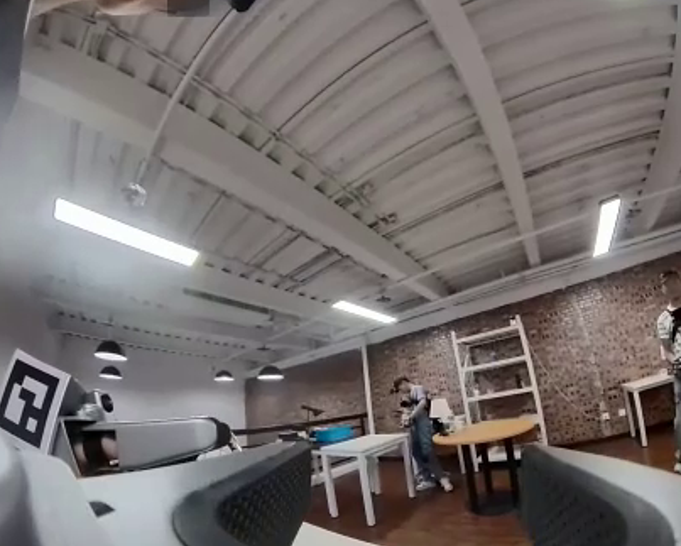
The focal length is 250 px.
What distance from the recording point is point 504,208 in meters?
2.509

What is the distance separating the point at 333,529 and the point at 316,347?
469.6 centimetres

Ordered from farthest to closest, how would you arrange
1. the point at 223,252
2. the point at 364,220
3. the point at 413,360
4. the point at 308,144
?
the point at 413,360 > the point at 223,252 > the point at 364,220 > the point at 308,144

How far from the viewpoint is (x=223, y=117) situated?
176.5cm

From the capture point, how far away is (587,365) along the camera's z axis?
2.333 meters

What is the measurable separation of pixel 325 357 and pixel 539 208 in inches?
214.72

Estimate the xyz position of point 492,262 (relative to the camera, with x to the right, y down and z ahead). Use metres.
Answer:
(2.306, -0.225, 3.475)

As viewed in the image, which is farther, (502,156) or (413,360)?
(413,360)

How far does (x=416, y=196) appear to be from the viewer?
2.488 meters

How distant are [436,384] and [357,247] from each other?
296.5 cm

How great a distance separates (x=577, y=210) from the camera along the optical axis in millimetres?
2318

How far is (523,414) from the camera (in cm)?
273.2

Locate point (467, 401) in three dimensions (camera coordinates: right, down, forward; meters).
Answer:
(1.699, 1.779, 2.922)

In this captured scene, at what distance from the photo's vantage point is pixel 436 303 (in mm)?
4032

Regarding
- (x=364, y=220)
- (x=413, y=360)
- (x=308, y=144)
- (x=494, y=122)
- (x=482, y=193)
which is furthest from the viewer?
(x=413, y=360)

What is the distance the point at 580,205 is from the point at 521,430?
2.777 meters

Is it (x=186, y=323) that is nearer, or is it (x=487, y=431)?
(x=487, y=431)

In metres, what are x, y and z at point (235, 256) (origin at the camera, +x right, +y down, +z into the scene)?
(-1.326, -0.231, 3.310)

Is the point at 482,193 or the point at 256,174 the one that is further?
the point at 482,193

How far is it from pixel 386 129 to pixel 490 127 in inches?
30.32

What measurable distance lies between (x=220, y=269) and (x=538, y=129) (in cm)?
392.9

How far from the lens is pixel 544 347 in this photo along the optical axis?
288.0 cm

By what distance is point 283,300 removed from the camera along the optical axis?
415.9 cm
